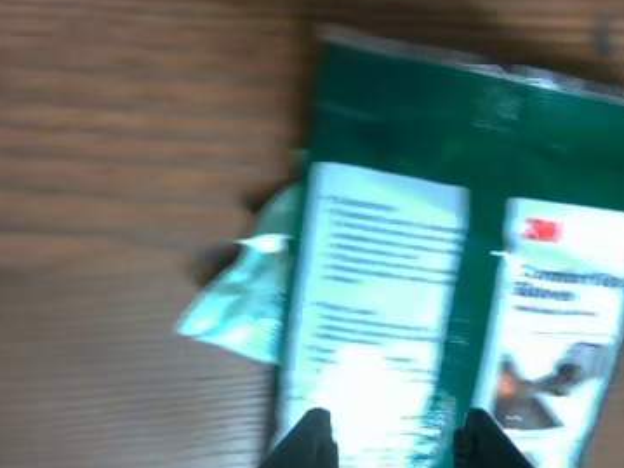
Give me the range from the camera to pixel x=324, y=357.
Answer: 19.4 cm
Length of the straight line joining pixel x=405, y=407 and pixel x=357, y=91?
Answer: 11.2 cm
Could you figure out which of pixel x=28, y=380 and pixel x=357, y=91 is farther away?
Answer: pixel x=28, y=380
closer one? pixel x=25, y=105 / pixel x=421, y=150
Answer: pixel x=421, y=150
